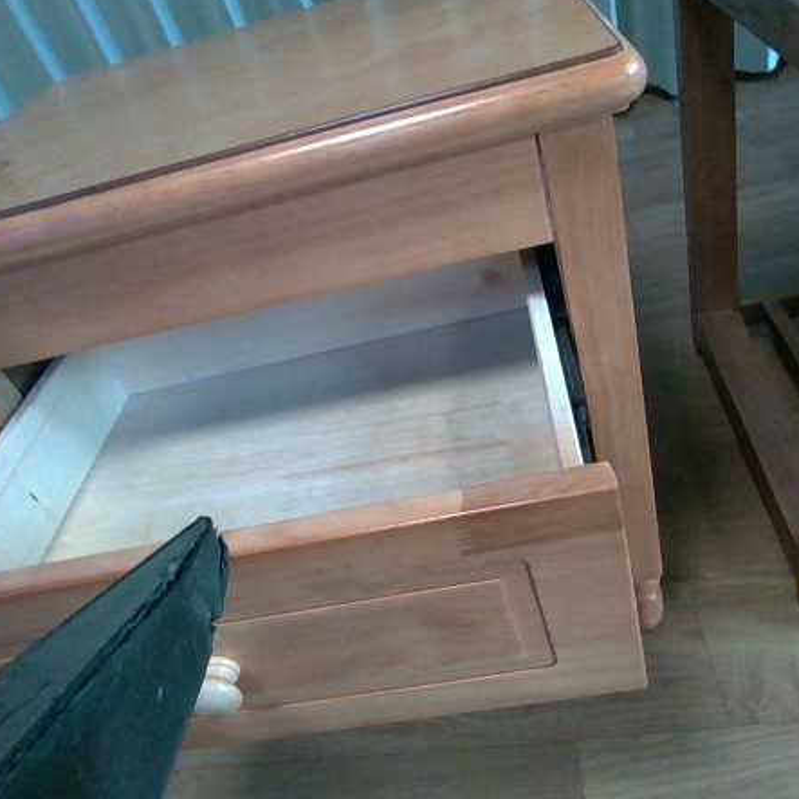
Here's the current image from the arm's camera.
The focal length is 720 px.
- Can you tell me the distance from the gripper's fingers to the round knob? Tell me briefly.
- Approximately 258 mm.
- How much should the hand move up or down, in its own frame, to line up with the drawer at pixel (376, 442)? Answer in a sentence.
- You'd move 202 mm down.
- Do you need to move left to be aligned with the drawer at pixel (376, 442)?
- Yes
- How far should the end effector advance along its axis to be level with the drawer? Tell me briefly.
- Estimated 306 mm.
